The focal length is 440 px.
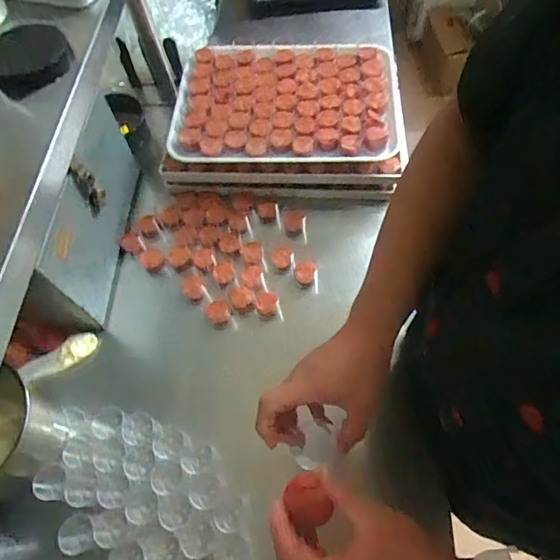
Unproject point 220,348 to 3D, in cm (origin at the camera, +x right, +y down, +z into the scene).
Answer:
(-10.3, 11.9, 79.2)

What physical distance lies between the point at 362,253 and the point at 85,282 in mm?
471

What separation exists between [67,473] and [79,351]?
7.31 inches

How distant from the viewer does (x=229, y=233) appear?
821 mm

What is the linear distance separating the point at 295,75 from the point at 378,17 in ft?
1.426

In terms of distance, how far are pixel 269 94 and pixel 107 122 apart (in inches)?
12.14

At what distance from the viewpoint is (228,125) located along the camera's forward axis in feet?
2.691

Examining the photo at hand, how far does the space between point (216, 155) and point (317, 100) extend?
0.221m

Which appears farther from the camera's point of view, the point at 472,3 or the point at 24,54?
the point at 472,3

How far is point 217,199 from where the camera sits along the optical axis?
86.2cm

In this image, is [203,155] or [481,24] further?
[481,24]

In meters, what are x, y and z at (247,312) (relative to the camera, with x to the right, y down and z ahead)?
(-0.054, 0.055, 0.763)

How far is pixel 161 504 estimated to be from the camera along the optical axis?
0.638 meters

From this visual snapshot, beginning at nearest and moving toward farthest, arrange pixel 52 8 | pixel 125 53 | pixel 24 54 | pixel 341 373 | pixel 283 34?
pixel 341 373, pixel 24 54, pixel 52 8, pixel 125 53, pixel 283 34

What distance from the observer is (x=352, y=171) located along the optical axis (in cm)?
78.5

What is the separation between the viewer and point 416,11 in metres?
1.911

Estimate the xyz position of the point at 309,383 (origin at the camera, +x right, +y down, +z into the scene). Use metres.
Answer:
(0.028, 0.096, 0.412)

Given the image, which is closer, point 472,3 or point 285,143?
point 285,143

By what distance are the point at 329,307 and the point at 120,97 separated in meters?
0.651

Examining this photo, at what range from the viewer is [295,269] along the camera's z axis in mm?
767

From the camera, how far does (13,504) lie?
26.53 inches

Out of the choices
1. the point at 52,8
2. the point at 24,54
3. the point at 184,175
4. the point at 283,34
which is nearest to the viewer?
the point at 24,54

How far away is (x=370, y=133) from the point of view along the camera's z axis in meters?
0.761
